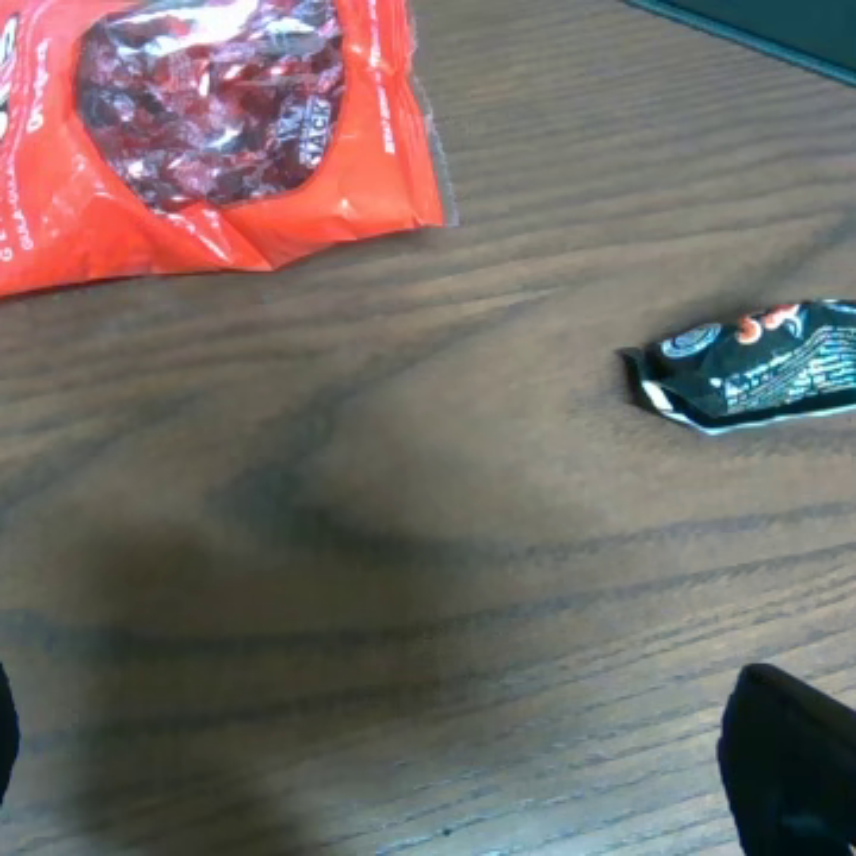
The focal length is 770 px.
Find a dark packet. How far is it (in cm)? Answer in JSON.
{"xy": [819, 357], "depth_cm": 19.5}
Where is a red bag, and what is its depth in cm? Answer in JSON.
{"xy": [122, 139], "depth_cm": 20.1}
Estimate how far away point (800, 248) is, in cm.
23.3
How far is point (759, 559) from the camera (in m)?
0.199
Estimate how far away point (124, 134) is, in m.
0.201
